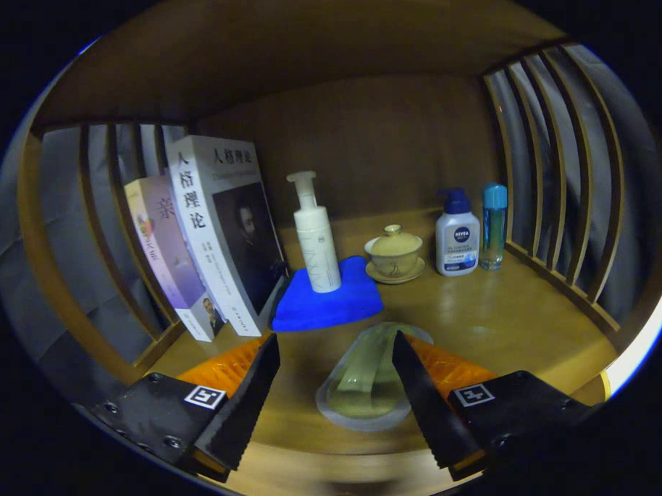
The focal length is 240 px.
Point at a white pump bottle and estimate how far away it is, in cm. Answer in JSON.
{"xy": [316, 235], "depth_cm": 28.8}
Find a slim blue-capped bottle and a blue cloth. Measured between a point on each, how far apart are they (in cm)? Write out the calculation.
Slim blue-capped bottle: at (493, 224), depth ≈ 28.4 cm
Blue cloth: at (327, 305), depth ≈ 27.2 cm
Difference in the image plane ≈ 25.9 cm
Depth difference = 28.4 - 27.2 = 1.2 cm
Distance = sqrt(difference in the image plane^2 + depth difference^2) = sqrt(25.9^2 + 1.2^2) = 25.9 cm
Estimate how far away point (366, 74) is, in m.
0.277
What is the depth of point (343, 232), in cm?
39.2
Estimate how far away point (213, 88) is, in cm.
22.1
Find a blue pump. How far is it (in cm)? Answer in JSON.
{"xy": [457, 235], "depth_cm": 28.9}
